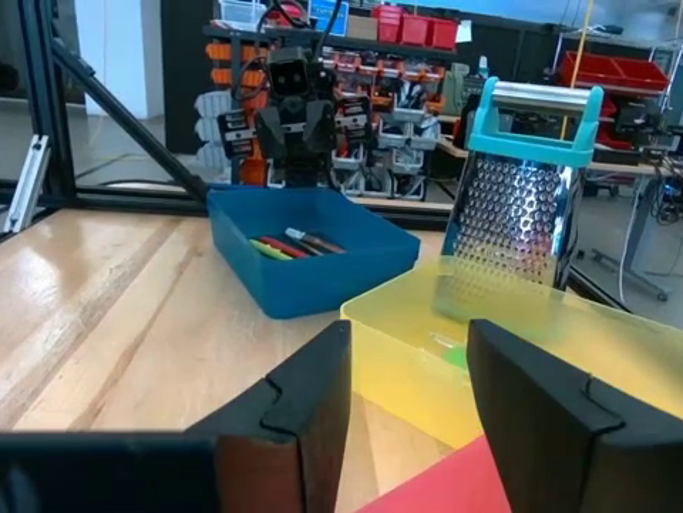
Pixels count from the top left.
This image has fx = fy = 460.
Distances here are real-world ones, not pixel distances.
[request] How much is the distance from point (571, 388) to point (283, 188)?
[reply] Roughly 24.7 inches.
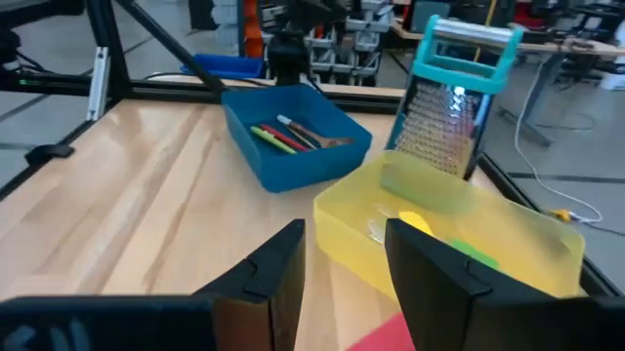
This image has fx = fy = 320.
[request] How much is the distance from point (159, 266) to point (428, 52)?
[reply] Roughly 16.8 inches.
